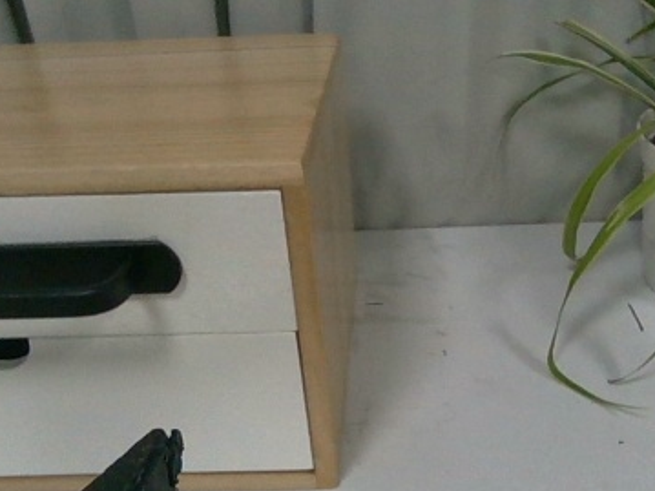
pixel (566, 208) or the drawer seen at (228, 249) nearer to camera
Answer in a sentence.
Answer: Looking at pixel (566, 208) and the drawer seen at (228, 249), what sits nearer the lens is the drawer seen at (228, 249).
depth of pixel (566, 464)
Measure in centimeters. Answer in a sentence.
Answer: Pixel (566, 464) lies at roughly 42.3 cm from the camera.
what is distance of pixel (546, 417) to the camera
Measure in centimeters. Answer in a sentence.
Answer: Seen from the camera, pixel (546, 417) lies at a depth of 45.9 cm.
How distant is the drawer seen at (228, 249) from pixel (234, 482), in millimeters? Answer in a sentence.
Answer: The distance of pixel (234, 482) from the drawer seen at (228, 249) is about 160 mm.
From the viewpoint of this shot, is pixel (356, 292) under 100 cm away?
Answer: yes
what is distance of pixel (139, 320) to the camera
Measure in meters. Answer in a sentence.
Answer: Pixel (139, 320) has a depth from the camera of 0.363 m.
